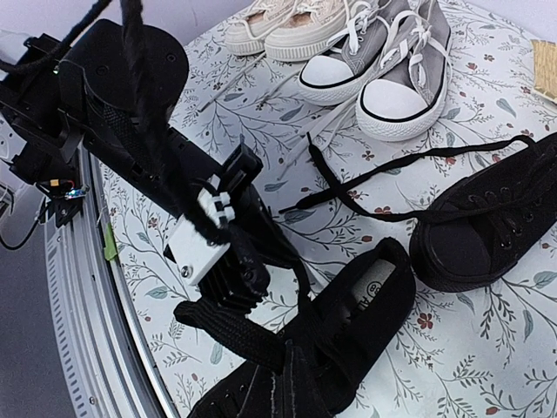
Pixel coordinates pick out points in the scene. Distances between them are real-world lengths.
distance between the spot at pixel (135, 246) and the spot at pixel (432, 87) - 40cm
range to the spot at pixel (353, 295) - 19cm
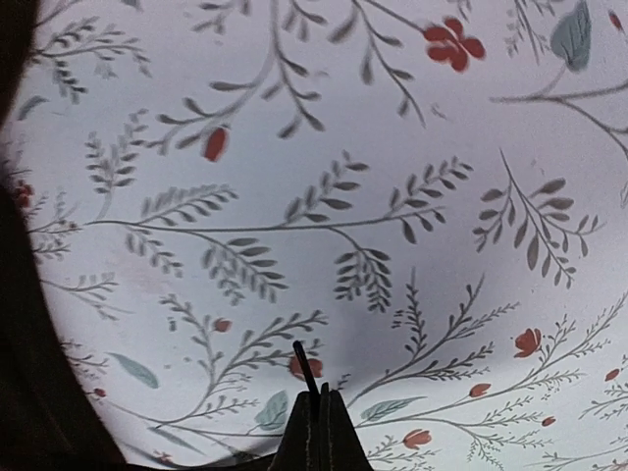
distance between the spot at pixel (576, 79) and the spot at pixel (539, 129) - 3cm
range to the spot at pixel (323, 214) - 10cm
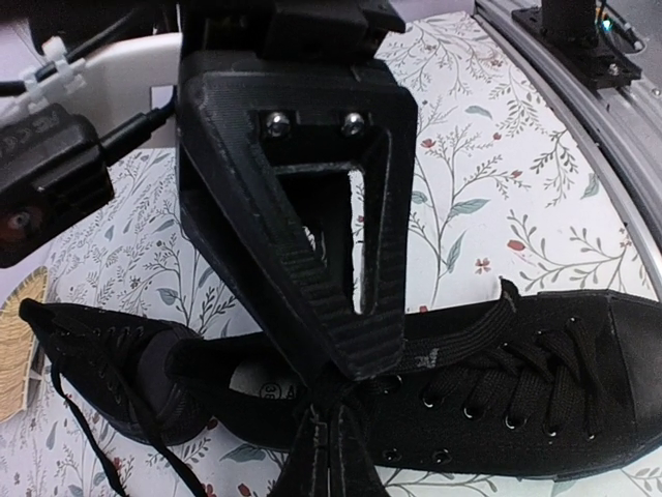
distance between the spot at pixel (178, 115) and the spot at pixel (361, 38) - 5cm
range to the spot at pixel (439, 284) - 20cm
